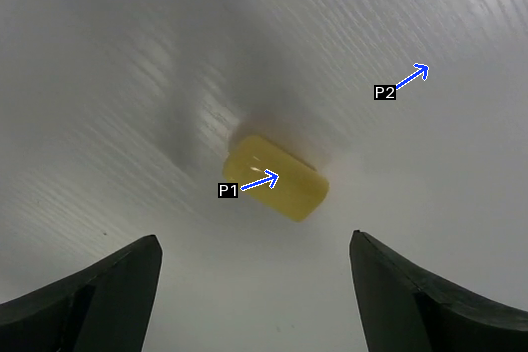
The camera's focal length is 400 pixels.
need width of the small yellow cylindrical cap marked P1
2.2 centimeters or so.
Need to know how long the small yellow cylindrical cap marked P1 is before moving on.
My estimate is 4.1 centimeters.
